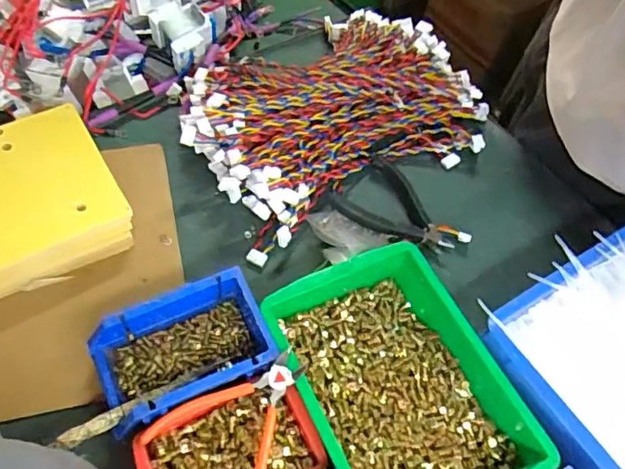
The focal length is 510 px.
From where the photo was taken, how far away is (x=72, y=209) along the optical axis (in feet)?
1.717

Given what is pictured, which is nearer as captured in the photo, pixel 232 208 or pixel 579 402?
pixel 579 402

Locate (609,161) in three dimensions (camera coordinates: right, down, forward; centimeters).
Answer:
(34.5, -8.6, 62.4)

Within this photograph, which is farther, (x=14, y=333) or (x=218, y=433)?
(x=14, y=333)

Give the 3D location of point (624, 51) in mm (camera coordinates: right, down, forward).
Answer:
(320, -189, 551)

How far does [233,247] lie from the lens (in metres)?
0.596

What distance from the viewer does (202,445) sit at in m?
0.447

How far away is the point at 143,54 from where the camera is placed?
72.7 centimetres

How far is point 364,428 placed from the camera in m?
0.489

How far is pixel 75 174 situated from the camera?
0.543 meters

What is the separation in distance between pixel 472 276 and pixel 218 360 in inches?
12.36

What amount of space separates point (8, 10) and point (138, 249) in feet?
1.313

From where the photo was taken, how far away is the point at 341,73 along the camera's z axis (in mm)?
664

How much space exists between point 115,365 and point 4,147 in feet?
0.914

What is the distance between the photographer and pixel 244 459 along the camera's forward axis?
445 mm

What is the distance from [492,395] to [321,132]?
0.349m

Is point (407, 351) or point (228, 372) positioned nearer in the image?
point (228, 372)

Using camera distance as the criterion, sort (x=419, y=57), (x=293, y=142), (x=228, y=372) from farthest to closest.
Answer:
(x=419, y=57) → (x=293, y=142) → (x=228, y=372)

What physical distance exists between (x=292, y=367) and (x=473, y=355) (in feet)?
0.615

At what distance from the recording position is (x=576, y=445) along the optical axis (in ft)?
1.549

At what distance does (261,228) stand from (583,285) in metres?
0.347

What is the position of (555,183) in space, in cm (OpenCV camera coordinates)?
(31.7, -6.7, 69.6)

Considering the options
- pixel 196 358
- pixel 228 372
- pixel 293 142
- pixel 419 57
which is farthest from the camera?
pixel 419 57
